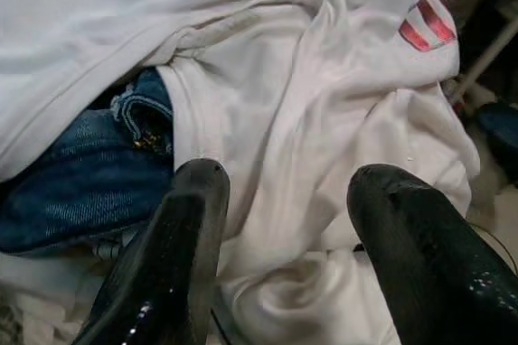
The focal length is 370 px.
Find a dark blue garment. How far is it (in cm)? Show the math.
Pixel: (98, 182)
Opposite edges: (56, 140), (117, 231)
Size in the image = √((117 - 56)² + (231 - 140)²) = 110 px
Real size ≈ 4.2 cm
Distance from the camera = focal length × real size / size in the image = 370 × 4.2 / 110 = 14.1 cm
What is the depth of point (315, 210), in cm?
14.4
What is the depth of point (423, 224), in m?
0.068
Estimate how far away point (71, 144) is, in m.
0.140
